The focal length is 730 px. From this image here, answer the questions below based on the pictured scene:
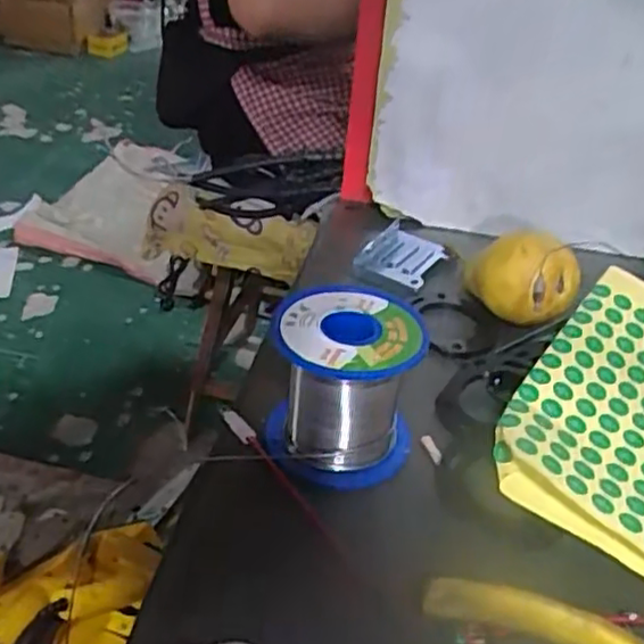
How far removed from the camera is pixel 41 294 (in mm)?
1768

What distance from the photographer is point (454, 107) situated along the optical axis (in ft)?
1.575

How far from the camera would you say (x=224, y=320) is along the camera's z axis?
145.8 cm

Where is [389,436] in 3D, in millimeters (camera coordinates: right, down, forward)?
(30, 51, 328)

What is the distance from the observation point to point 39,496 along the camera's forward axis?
4.128ft

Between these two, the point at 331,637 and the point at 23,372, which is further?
the point at 23,372

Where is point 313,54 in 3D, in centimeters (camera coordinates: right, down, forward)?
(-1.2, -37.2, 101.7)

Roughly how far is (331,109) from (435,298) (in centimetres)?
62.9

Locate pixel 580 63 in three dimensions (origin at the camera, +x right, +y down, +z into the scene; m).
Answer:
(0.162, -0.162, 0.459)

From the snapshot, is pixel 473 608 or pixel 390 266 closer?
pixel 473 608

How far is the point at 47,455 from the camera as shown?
133.4 centimetres

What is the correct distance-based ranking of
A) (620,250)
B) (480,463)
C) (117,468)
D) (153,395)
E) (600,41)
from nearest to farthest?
(480,463)
(600,41)
(620,250)
(117,468)
(153,395)

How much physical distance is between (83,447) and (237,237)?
1.832 feet

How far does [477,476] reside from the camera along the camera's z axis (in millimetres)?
321

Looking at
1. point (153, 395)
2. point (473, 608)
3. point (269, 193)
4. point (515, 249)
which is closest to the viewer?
point (473, 608)

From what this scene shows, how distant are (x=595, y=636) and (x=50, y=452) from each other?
1.242 meters

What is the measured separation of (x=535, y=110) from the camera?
0.478m

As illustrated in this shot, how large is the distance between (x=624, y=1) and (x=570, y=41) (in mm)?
36

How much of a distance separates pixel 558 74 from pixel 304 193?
205mm

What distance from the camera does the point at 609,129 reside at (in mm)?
478

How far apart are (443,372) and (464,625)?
0.150 metres

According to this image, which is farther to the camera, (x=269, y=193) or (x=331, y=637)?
(x=269, y=193)

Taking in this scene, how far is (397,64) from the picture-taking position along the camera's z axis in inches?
18.39
